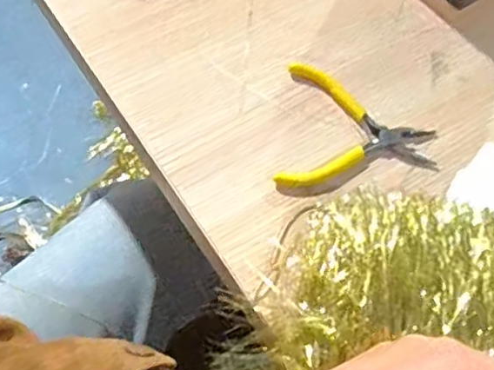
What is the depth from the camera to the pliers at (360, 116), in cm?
42.4
